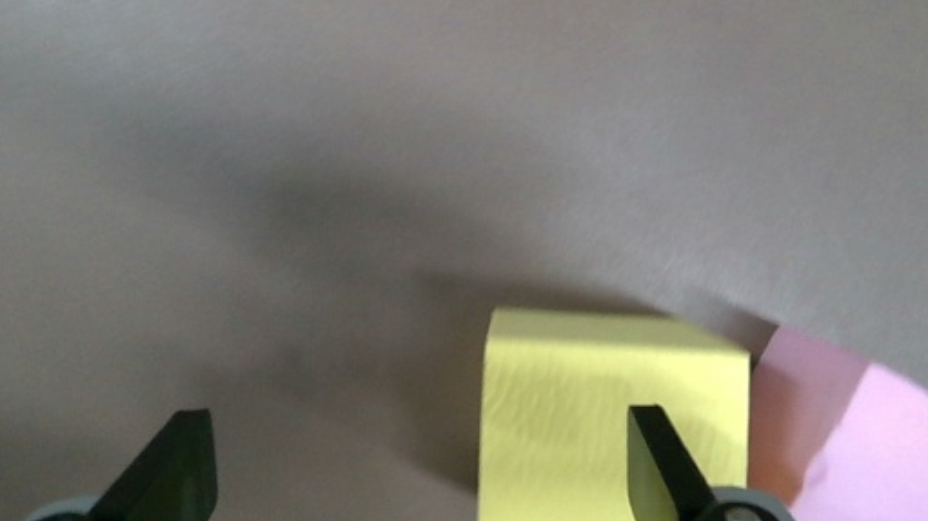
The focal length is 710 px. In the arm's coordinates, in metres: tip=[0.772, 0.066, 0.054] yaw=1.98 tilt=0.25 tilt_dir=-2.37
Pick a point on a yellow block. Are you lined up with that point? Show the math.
Yellow block: at (602, 451)
Spot straight below the gripper: (450, 371)
Gap right in the picture ≈ 0.041 m
Gap up in the picture ≈ -0.006 m
Picture right, in the arm's axes = (cos(yaw), sin(yaw)) = (cos(1.98), sin(1.98)) = (-0.398, 0.917)
Picture up, in the arm's axes = (-sin(yaw), cos(yaw)) = (-0.917, -0.398)
Move = gap right · picture right + gap up · picture up = 0.041 · (-0.398, 0.917) + (-0.006) · (-0.917, -0.398) = (-0.011, 0.040) m
Target = tip + move = (0.772, 0.066) + (-0.011, 0.040) = (0.761, 0.106) m
Length of the move = √((-0.011)² + 0.040²) = 0.041 m
Lined up (within 0.02 m)? 0.041 ≥ 0.02, so no
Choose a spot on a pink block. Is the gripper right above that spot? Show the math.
Pink block: at (912, 451)
Spot straight below the gripper: (450, 371)
Gap right in the picture ≈ 0.108 m
Gap up in the picture ≈ -0.005 m
Picture right, in the arm's axes = (cos(yaw), sin(yaw)) = (cos(1.98), sin(1.98)) = (-0.398, 0.917)
Picture up, in the arm's axes = (-sin(yaw), cos(yaw)) = (-0.917, -0.398)
Move = gap right · picture right + gap up · picture up = 0.108 · (-0.398, 0.917) + (-0.005) · (-0.917, -0.398) = (-0.038, 0.101) m
Target = tip + move = (0.772, 0.066) + (-0.038, 0.101) = (0.734, 0.167) m
Length of the move = √((-0.038)² + 0.101²) = 0.108 m
Lined up (within 0.02 m)? 0.108 ≥ 0.02, so no
